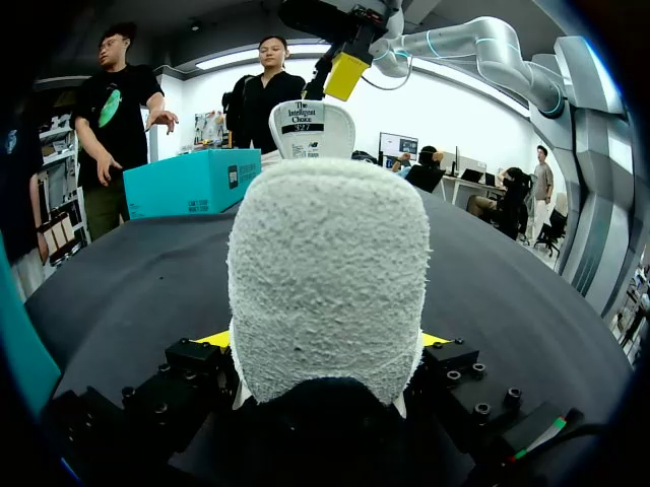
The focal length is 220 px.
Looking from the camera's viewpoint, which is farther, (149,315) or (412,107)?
(412,107)

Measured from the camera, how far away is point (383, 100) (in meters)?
2.554

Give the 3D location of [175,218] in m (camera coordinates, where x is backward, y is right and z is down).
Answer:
(-0.389, -0.327, -0.066)

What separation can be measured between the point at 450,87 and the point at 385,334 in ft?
13.790

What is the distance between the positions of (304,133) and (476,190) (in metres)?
3.693

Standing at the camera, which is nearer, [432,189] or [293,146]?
[293,146]

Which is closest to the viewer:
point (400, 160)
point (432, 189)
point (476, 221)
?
point (476, 221)

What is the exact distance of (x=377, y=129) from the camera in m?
2.730

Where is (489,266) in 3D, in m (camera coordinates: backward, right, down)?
(-0.241, 0.238, 0.026)

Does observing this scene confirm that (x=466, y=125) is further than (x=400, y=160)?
Yes

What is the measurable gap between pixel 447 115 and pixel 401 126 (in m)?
0.929

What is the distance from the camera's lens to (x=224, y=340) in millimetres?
83

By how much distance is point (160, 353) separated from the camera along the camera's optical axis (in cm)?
11.0

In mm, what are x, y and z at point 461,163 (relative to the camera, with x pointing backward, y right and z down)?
(-2672, 2170, -1332)

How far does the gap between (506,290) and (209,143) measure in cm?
366.0

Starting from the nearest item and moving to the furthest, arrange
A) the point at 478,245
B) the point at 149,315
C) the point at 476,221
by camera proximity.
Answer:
the point at 149,315 < the point at 478,245 < the point at 476,221

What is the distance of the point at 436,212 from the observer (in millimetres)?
494

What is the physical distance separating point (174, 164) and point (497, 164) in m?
4.565

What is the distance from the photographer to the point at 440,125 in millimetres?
2648

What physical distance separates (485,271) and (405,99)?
3.424 metres

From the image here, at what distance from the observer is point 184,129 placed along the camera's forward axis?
2608mm

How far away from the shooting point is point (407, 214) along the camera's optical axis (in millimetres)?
50

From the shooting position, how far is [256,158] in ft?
2.052
